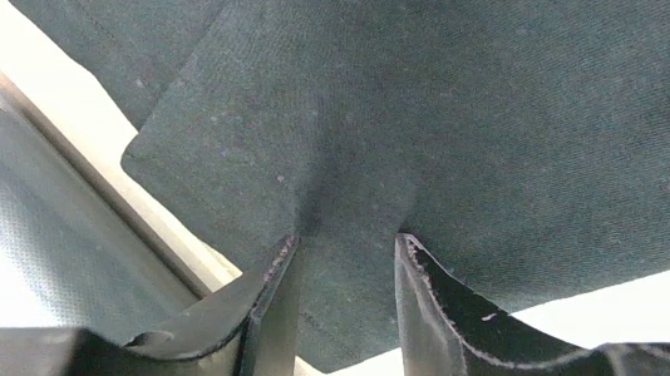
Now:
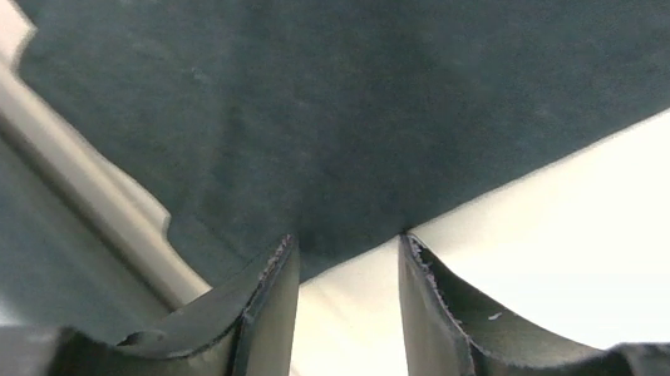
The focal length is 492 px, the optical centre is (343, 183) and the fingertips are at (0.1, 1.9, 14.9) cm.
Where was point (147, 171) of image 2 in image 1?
[237, 251]
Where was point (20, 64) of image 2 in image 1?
[125, 162]
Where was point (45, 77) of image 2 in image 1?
[147, 173]
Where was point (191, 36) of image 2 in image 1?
[273, 148]
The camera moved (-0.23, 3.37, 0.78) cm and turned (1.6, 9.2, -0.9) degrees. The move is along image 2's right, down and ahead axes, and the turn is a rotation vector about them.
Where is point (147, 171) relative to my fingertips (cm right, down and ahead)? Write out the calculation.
In image 1: (237, 251)
Lens distortion: small
Without the rotation = (237, 251) rotated by (-1.6, -9.2, 0.9) degrees = (149, 266)
Shift in y = 266 - 171 = 95 px
Pixels from centre = 266 - 183 = 83 px
Depth = (focal length * move down - pixels from centre * move ahead) / shift = (492 * 3.37 - 83 * 0.78) / 95 = (1658.04 - 64.74) / 95 = 1593.3 / 95 = 16.8 cm
Right of the camera = (x - centre x) * depth / focal length = (147 - 343) * 16.8 / 492 = -6.7 cm
Down from the camera = (y - centre y) * depth / focal length = (171 - 183) * 16.8 / 492 = -0.4 cm
From the fingertips = (right, down, depth) - fingertips = (-6.7, -0.4, 16.8) - (0.1, 1.9, 14.9) = (-6.8, -2.3, 1.9) cm
Is that point where the fingertips would close? no
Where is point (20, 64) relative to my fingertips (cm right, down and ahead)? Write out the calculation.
In image 1: (125, 162)
Lens distortion: small
Without the rotation = (125, 162) rotated by (-1.6, -9.2, 0.9) degrees = (23, 170)
Shift in y = 170 - 64 = 106 px
Pixels from centre = 170 - 183 = -13 px
Depth = (focal length * move down - pixels from centre * move ahead) / shift = (492 * 3.37 - (-13) * 0.78) / 106 = (1658.04 - (-10.14)) / 106 = 1668.18 / 106 = 15.7 cm
Right of the camera = (x - centre x) * depth / focal length = (20 - 343) * 15.7 / 492 = -10.3 cm
Down from the camera = (y - centre y) * depth / focal length = (64 - 183) * 15.7 / 492 = -3.8 cm
From the fingertips = (right, down, depth) - fingertips = (-10.3, -3.8, 15.7) - (0.1, 1.9, 14.9) = (-10.4, -5.7, 0.8) cm
Is that point where the fingertips would close? no
